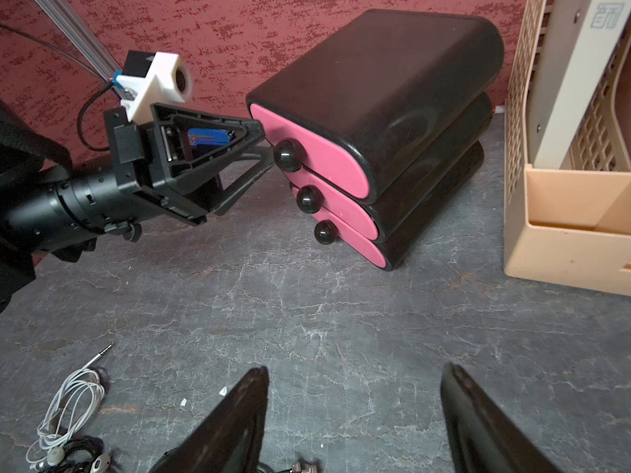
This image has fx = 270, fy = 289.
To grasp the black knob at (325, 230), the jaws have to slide left.
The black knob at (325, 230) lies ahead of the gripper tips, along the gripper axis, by 24 centimeters.
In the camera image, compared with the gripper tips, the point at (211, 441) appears lower.
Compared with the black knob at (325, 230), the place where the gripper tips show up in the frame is lower.
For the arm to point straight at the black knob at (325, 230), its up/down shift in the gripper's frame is 6 centimeters down.
